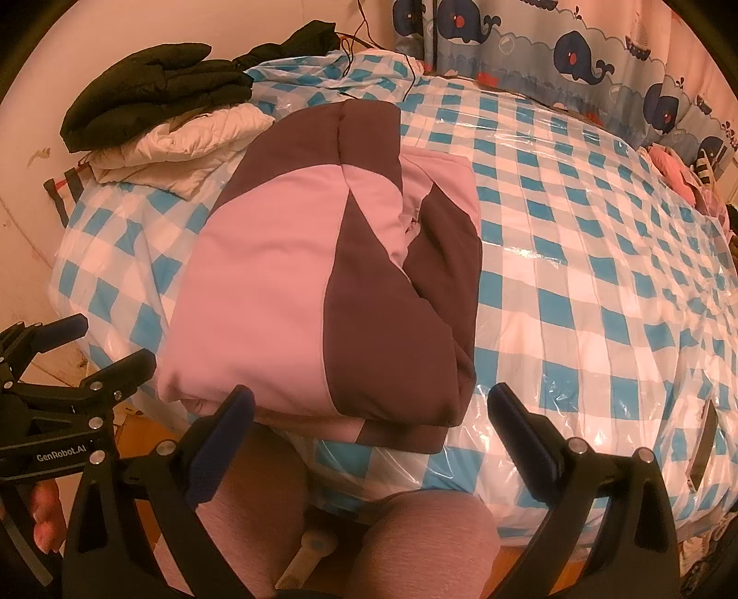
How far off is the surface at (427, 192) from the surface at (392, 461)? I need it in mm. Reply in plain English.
The Euclidean distance from the surface at (392, 461) to the surface at (427, 192) measures 276 millimetres.
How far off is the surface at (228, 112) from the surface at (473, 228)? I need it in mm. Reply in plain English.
The Euclidean distance from the surface at (473, 228) to the surface at (228, 112) measures 522 millimetres.
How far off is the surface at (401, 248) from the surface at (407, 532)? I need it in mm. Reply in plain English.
The Euclidean distance from the surface at (407, 532) to the surface at (401, 248) measures 231 millimetres.
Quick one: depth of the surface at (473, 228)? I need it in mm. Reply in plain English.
The camera is separated from the surface at (473, 228) by 264 millimetres.
